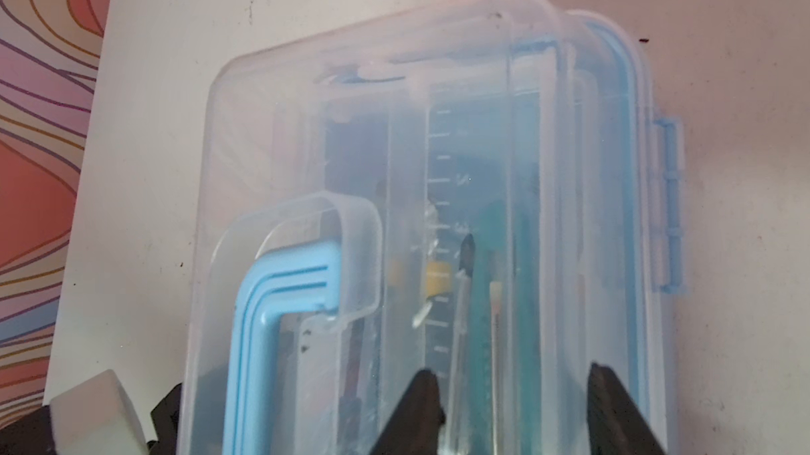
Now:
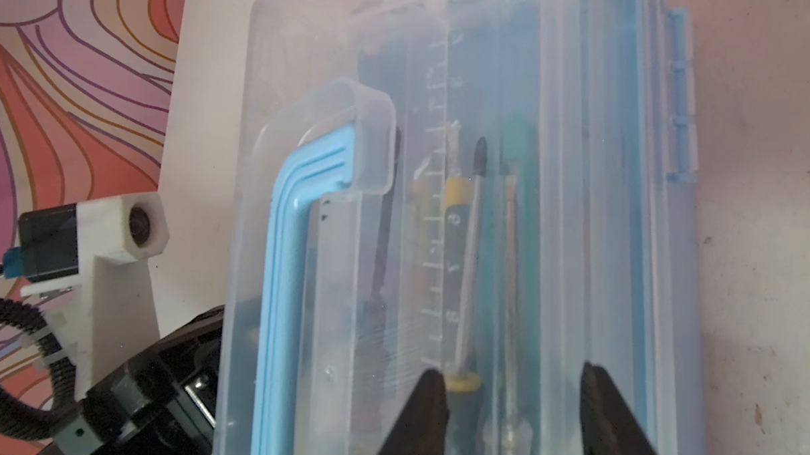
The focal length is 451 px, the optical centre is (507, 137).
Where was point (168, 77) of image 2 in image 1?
[90, 74]
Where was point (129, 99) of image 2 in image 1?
[42, 98]
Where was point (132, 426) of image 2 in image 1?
moved
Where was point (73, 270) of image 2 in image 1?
moved
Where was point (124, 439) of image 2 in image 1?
moved
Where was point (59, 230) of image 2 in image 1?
moved
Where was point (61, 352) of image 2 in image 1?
moved
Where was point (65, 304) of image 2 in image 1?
moved
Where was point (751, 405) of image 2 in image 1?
out of view
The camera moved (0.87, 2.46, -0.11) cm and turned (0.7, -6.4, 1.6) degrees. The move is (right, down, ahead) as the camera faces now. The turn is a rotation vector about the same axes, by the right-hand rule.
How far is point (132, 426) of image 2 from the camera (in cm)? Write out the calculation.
Same point in image 1: it moved, so can't triangulate
Depth: about 18.8 cm
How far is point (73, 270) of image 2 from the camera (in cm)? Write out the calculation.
Same point in image 1: it moved, so can't triangulate
Depth: about 20.8 cm
